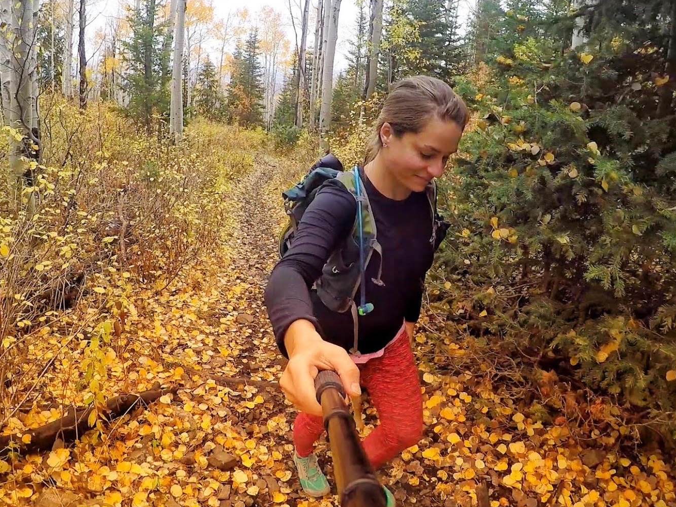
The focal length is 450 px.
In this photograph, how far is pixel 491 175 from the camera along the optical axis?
2.95m

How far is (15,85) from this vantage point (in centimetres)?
432

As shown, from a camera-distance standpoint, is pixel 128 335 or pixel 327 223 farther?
pixel 128 335

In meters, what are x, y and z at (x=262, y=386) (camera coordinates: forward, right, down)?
(3.75, -0.63, 1.11)

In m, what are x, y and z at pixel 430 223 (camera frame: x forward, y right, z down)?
(2.03, 0.41, -0.13)

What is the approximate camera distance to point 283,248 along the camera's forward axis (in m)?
1.91

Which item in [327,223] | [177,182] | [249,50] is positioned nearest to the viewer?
[327,223]

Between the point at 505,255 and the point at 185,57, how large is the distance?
30.9m

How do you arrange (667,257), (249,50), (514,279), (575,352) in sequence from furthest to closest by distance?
1. (249,50)
2. (514,279)
3. (575,352)
4. (667,257)

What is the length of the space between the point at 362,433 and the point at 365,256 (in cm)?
196

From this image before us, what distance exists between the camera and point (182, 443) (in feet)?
9.71

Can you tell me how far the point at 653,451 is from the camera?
2758 millimetres

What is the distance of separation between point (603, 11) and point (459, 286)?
77.8 inches

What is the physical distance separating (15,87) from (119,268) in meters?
2.04

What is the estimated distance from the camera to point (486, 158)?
118 inches

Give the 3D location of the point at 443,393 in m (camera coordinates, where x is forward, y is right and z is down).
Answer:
(3.48, 0.80, 1.07)

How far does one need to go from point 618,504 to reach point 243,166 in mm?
13832

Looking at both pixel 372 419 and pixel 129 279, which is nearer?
pixel 372 419

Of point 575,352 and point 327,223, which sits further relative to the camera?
point 575,352

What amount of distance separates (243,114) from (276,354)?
2593 centimetres

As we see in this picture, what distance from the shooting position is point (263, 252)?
719 cm

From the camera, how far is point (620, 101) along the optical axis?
8.72ft

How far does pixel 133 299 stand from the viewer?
171 inches
